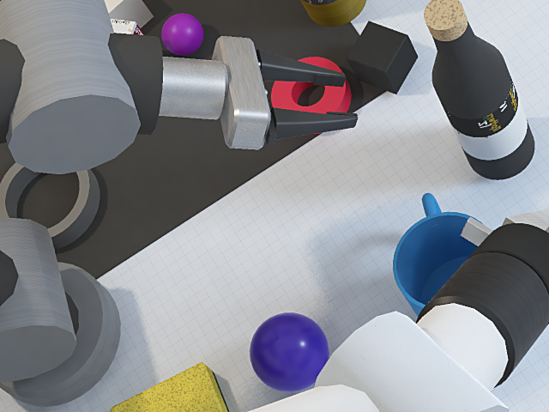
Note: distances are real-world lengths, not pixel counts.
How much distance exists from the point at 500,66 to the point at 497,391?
26.5 centimetres

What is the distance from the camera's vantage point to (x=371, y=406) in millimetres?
849

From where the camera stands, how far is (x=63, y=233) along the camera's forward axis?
4.822 ft

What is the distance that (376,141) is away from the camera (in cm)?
143.4

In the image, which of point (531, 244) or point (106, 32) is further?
point (106, 32)

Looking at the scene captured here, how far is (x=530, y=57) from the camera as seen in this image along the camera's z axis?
1.42 meters

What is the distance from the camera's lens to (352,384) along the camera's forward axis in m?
0.86

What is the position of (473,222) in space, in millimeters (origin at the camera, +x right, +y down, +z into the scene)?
(126, 11, 1014)

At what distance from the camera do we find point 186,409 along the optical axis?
1350mm

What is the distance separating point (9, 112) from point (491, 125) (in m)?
0.40

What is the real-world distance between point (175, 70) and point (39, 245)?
24.8 cm

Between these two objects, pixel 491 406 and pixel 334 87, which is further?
pixel 334 87

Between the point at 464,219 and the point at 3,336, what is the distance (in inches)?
15.20

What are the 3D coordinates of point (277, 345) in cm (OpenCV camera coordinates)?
(0.2, 11.4, 130.6)

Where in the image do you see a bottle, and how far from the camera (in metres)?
[478, 94], 1.253 metres

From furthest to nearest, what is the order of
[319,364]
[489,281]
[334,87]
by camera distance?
[334,87], [319,364], [489,281]

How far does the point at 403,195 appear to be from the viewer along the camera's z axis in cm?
140.2

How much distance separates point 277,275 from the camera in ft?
4.62
